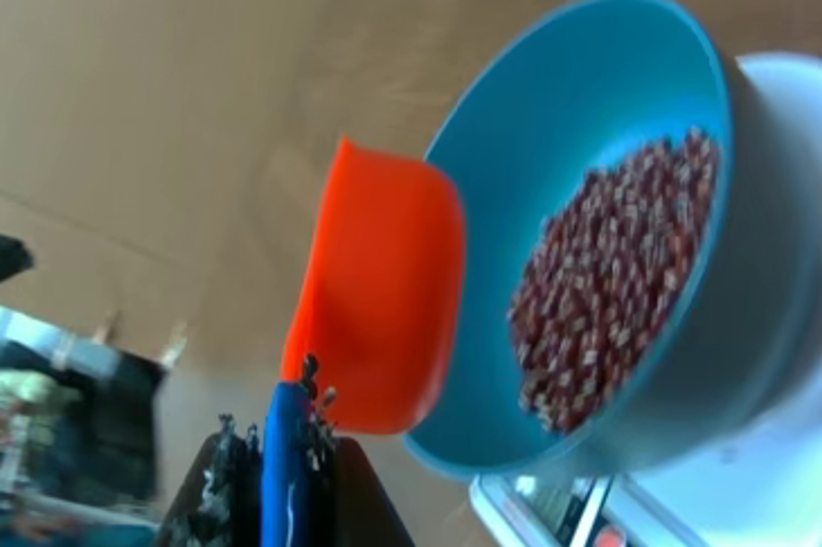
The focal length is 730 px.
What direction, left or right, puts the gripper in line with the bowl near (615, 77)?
right

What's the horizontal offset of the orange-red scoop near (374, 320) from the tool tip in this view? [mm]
right: 12 millimetres

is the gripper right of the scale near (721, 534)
no

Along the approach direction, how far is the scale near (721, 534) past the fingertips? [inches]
3.5 inches

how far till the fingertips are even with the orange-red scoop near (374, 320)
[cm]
3.8 centimetres

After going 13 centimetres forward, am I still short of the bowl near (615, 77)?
yes

